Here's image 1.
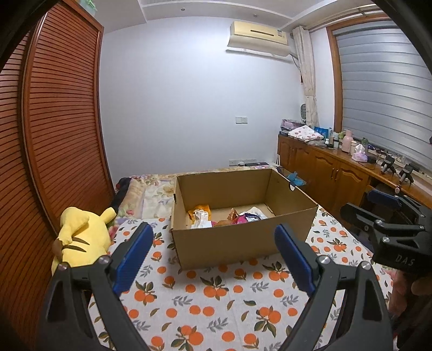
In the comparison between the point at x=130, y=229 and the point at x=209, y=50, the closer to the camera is the point at x=130, y=229.
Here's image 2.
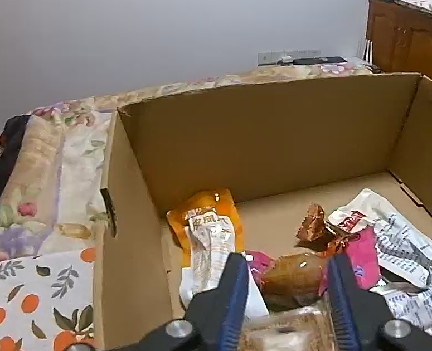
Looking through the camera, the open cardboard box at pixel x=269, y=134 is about 0.31 m away.
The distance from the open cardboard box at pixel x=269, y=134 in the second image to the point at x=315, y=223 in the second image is 0.09 m.
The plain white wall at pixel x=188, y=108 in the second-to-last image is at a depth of 1.96 m.
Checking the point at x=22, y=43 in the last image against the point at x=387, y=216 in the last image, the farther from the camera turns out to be the point at x=22, y=43 in the last image.
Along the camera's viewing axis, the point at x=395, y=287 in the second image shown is 0.23 m out.
